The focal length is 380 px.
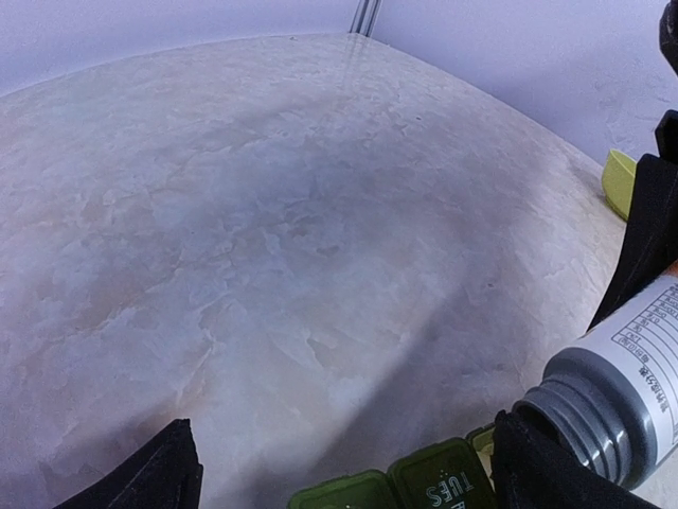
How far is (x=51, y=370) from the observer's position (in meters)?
0.102

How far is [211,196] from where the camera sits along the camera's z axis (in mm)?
189

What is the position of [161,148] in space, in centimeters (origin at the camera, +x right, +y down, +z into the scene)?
(-11.1, -6.6, 20.9)

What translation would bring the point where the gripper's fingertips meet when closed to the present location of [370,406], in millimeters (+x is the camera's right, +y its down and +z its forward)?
(10, 5, 36)

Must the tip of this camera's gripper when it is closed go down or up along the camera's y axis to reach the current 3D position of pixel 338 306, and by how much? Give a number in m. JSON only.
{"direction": "up", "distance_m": 0.029}

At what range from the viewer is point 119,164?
188mm

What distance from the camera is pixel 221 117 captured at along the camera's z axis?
0.827 feet

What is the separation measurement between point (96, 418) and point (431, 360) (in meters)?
0.132

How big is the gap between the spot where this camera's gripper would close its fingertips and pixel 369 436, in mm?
32

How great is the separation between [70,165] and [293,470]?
0.201 metres

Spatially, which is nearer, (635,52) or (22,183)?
(22,183)

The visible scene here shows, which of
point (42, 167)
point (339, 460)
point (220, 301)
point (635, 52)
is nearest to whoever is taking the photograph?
point (339, 460)

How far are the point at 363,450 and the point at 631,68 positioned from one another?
665 mm

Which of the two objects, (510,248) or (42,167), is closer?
(42,167)

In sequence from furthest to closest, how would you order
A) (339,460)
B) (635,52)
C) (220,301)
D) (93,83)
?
(635,52)
(93,83)
(220,301)
(339,460)

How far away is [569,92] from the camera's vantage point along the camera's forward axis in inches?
20.02

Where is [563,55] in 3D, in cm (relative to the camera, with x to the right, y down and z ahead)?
(37.1, -33.1, 48.5)

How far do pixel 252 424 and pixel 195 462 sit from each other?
2.6 centimetres

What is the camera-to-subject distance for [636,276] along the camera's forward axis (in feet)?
0.332

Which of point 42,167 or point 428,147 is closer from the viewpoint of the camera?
point 42,167

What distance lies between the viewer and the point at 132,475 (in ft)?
0.204

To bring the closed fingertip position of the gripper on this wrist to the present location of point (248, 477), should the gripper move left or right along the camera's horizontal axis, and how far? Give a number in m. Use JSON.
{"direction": "left", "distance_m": 0.030}

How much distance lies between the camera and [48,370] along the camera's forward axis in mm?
102

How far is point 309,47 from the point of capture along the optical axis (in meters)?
0.446

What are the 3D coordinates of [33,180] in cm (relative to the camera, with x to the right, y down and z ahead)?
(-17.5, -4.2, 16.1)

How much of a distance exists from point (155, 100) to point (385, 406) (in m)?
0.268

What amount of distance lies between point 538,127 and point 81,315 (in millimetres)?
578
